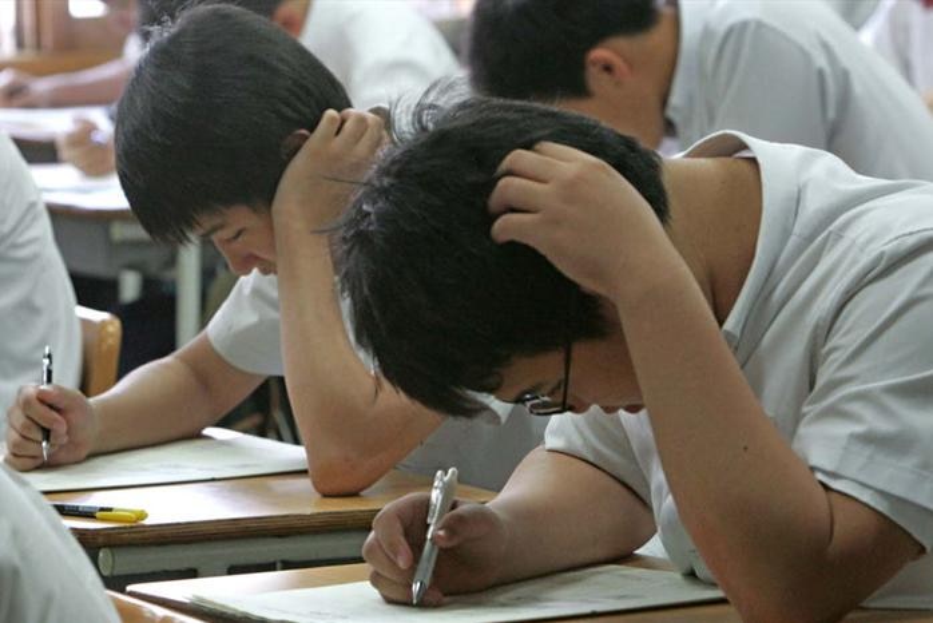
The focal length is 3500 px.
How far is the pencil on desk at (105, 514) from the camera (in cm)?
360.9
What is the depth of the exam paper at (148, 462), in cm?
420.8
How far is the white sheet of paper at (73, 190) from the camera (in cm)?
830.9
